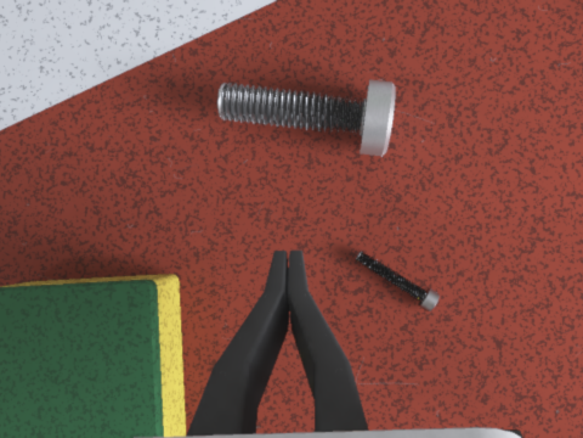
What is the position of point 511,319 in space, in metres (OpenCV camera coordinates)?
(0.097, 0.044, 0.190)

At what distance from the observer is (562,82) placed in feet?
0.626

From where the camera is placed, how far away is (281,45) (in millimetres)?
207

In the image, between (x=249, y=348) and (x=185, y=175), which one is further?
(x=185, y=175)

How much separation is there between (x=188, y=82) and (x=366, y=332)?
14.1 centimetres

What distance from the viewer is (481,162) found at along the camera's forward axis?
194mm

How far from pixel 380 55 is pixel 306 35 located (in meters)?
0.035

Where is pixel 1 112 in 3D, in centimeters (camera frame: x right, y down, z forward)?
(-13.6, -5.0, 22.2)

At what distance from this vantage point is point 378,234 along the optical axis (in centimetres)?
19.9

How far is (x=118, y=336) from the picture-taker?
0.590 ft

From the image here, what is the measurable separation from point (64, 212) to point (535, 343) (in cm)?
22.1

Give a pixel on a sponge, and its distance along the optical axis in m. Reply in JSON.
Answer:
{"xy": [81, 359], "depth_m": 0.181}

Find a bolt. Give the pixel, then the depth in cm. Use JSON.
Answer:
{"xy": [401, 281], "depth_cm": 18.9}

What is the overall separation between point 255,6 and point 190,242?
0.371 ft

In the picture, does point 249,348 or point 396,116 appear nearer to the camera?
point 249,348

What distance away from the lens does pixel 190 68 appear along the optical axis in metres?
0.211

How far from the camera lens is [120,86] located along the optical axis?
21.5 cm

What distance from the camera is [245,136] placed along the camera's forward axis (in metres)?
0.207
